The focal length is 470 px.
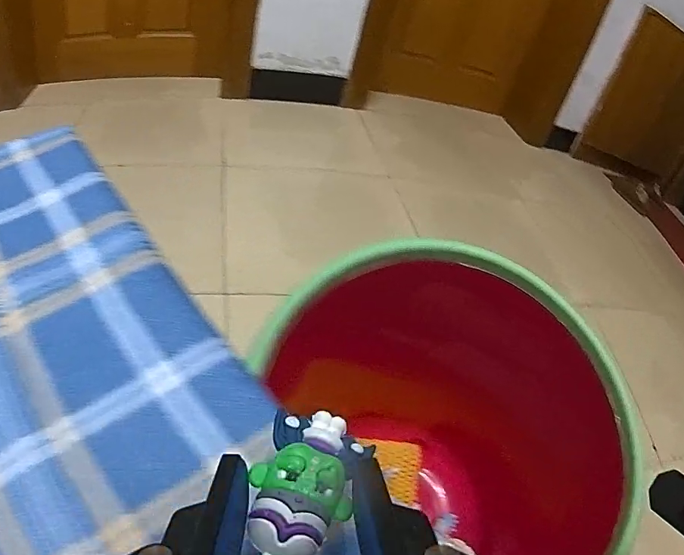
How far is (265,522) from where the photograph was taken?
10.5 cm

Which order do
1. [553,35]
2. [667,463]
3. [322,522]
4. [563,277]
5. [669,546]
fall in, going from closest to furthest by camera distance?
[322,522], [669,546], [667,463], [563,277], [553,35]

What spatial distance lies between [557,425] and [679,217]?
247.1 centimetres

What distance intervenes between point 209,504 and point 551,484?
30.4 centimetres

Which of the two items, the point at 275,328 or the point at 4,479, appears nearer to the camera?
the point at 4,479

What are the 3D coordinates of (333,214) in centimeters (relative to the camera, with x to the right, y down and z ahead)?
(-2.2, -16.8, 122.6)

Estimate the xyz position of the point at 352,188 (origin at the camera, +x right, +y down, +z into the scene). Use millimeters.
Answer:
(31, -259, 1336)

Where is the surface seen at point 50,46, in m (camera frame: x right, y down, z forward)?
(-1.113, -0.982, 1.426)

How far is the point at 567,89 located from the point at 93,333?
6.999ft

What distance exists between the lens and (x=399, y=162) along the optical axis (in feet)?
4.988

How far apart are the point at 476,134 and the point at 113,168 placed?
1.423 metres

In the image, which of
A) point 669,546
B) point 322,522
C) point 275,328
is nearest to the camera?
point 322,522

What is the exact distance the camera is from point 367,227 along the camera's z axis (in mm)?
1219

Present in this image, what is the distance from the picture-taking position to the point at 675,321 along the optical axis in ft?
4.423

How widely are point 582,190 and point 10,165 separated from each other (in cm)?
203.9

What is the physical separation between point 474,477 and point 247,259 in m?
0.752

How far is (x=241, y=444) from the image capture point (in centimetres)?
16.3

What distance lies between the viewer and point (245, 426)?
16.9 cm

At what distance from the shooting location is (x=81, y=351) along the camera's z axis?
174 millimetres

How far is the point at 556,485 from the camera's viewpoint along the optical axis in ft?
0.963

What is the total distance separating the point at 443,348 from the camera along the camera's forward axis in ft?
1.195

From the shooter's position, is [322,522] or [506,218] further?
[506,218]

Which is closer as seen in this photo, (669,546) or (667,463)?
(669,546)
